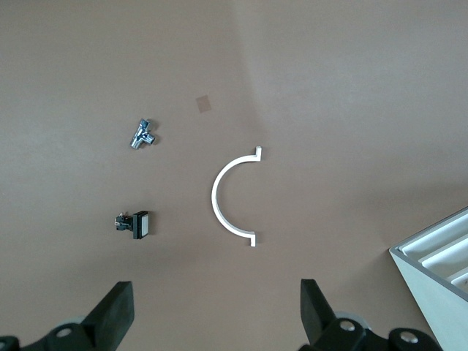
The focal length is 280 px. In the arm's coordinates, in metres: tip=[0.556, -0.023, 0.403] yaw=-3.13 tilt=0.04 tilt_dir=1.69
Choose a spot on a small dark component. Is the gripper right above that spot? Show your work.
Small dark component: at (135, 223)
Spot straight below the gripper: (230, 183)
Gap right in the image ≈ -0.185 m
Gap up in the image ≈ -0.070 m
Image right, in the arm's axes = (cos(yaw), sin(yaw)) = (cos(-3.13), sin(-3.13)) = (-1.000, -0.012)
Image up, in the arm's axes = (-sin(yaw), cos(yaw)) = (0.012, -1.000)
Move = gap right * image right + gap up * image up = -0.185 * (-1.000, -0.012) + (-0.070) * (0.012, -1.000) = (0.184, 0.072) m
New position = tip + move = (0.556, -0.023) + (0.184, 0.072) = (0.740, 0.049) m
Distance to move = sqrt(0.184^2 + 0.072^2) = 0.198 m
Lined up (within 0.02 m)? 0.198 >= 0.02, so no
